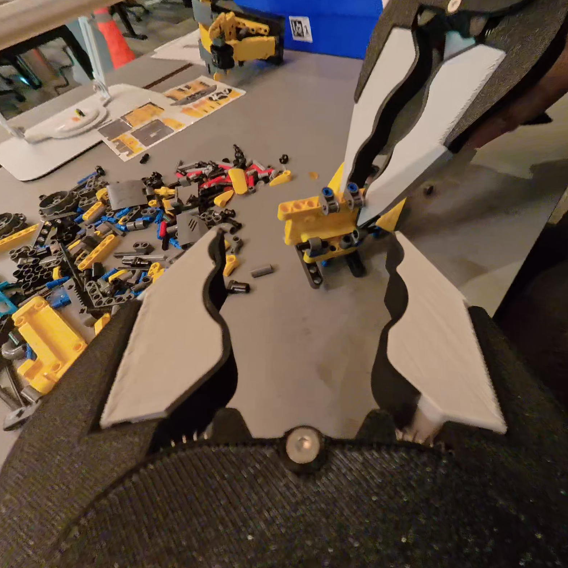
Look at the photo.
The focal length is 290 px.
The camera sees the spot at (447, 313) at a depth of 8.3 cm.
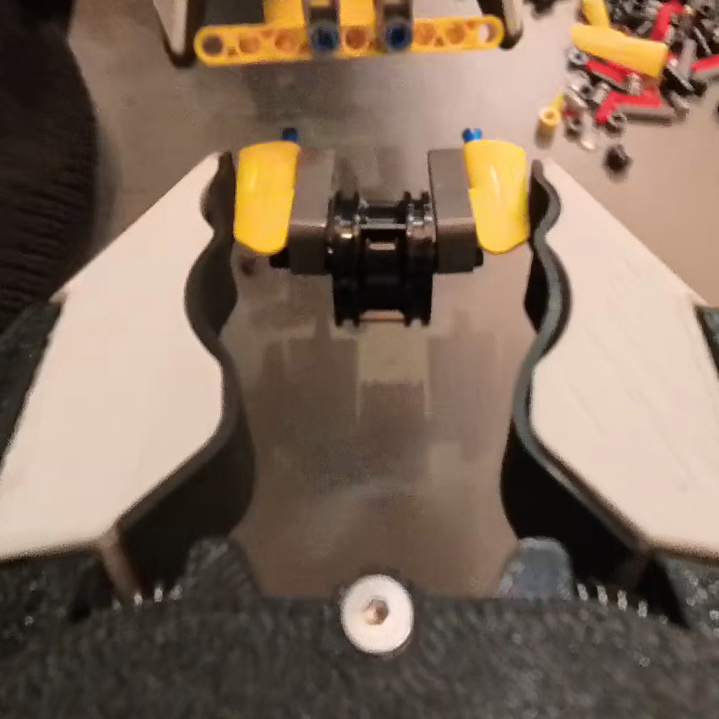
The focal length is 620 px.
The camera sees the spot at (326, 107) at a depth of 24.1 cm.
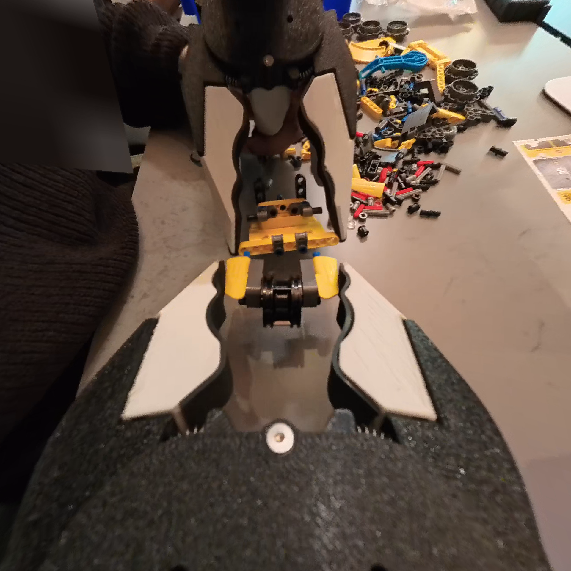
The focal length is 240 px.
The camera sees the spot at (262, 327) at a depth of 18.0 cm.
